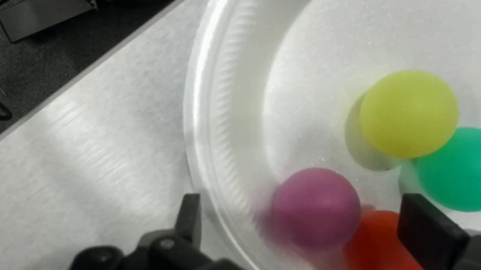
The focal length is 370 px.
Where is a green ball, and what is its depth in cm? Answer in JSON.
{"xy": [468, 174], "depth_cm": 16.1}
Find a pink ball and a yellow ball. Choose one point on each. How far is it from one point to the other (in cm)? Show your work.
Pink ball: pixel (316, 200), depth: about 15.9 cm
Yellow ball: pixel (409, 103), depth: about 15.4 cm
Gap in the image plane: about 5.6 cm
Depth gap = 15.9 - 15.4 = 0.5 cm
Total distance = sqrt(gap in the image plane^2 + depth gap^2) = sqrt(5.6^2 + 0.5^2) = 5.6 cm
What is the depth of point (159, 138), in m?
0.188
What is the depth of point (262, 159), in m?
0.191
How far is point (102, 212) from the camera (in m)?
0.196
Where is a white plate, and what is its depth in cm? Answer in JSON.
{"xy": [303, 38], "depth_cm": 17.8}
